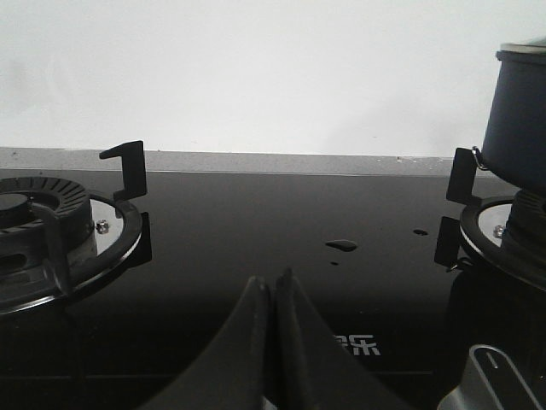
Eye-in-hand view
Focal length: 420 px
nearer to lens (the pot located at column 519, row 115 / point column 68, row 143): the pot located at column 519, row 115
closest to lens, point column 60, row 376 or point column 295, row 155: point column 60, row 376
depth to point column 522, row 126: 27.8 centimetres
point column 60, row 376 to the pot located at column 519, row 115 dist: 30.8 centimetres
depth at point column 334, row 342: 7.3 centimetres
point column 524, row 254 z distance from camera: 30.7 centimetres
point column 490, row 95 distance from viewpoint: 55.9 centimetres
